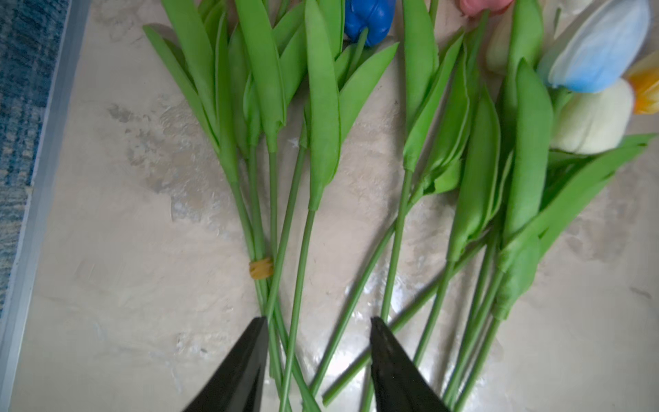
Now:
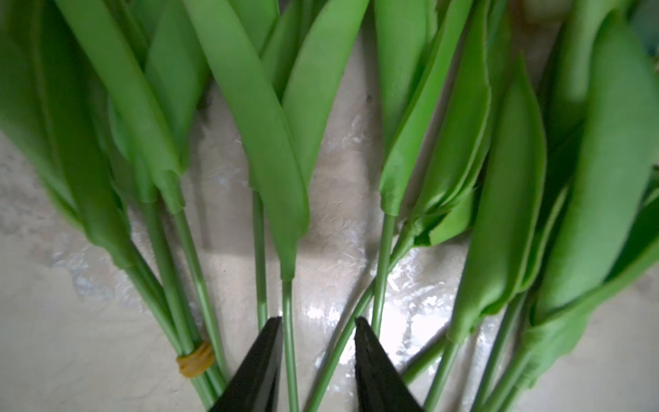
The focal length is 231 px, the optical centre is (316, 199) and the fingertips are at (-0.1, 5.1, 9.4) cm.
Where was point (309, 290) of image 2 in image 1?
[346, 229]
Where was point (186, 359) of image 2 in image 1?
[257, 263]
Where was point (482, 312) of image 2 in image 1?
[468, 237]
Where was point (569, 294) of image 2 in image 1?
[520, 221]
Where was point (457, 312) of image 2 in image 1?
[452, 238]
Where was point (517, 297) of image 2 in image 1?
[490, 228]
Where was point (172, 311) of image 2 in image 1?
[254, 225]
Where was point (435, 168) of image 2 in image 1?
[436, 146]
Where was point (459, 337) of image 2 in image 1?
[453, 257]
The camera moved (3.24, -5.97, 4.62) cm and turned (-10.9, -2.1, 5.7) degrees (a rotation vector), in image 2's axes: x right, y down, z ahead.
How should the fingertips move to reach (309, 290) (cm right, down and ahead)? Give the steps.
Same point in image 1: (346, 229)
Lens distortion: small
Without the rotation = (346, 229) rotated by (10.9, 2.1, -5.7) degrees = (355, 181)
Parallax in y = 181 - 290 = -109 px
Pixels from centre = 181 - 199 = -18 px
Depth = (focal length * move down - pixels from centre * move ahead) / parallax = (231 * (-5.97) - (-18) * 4.62) / (-109) = (-1379.07 - (-83.16)) / (-109) = -1295.91 / (-109) = 11.9 cm
Right of the camera ≈ -0.4 cm
Down from the camera ≈ 4.4 cm
Offset = (right, down, depth) - fingertips = (-0.4, 4.4, 11.9) - (-0.1, 5.1, 9.4) = (-0.3, -0.7, 2.5) cm
Between the fingers? no
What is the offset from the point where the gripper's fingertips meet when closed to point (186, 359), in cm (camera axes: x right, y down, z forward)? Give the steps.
Same point in image 1: (257, 263)
Lens distortion: small
Without the rotation = (257, 263) rotated by (10.9, 2.1, -5.7) degrees = (272, 222)
Parallax in y = 222 - 359 = -137 px
Pixels from centre = 222 - 199 = 23 px
Depth = (focal length * move down - pixels from centre * move ahead) / parallax = (231 * (-5.97) - 23 * 4.62) / (-137) = (-1379.07 - 106.26) / (-137) = -1485.33 / (-137) = 10.8 cm
Right of the camera ≈ -6.0 cm
Down from the camera ≈ 7.0 cm
Offset = (right, down, depth) - fingertips = (-6.0, 7.0, 10.8) - (-0.1, 5.1, 9.4) = (-5.9, 1.9, 1.4) cm
Between the fingers? no
